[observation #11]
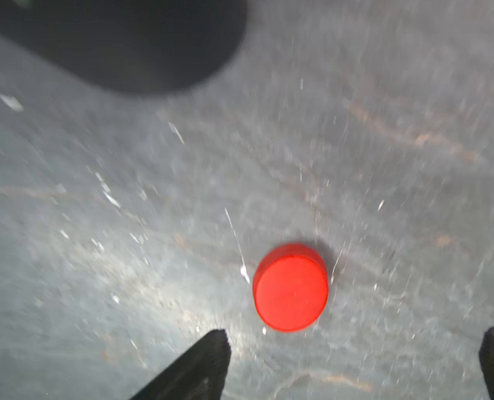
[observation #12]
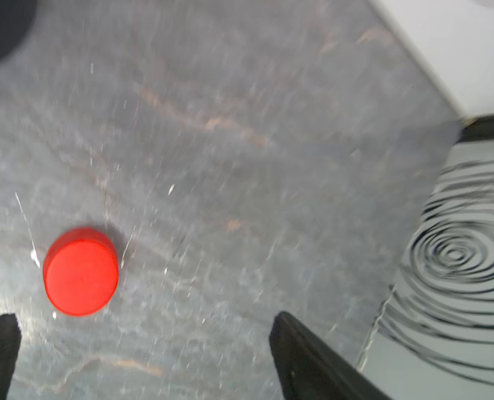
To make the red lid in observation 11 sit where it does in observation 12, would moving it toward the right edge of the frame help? No.
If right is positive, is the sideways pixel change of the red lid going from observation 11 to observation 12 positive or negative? Negative.
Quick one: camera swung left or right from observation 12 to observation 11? Left.
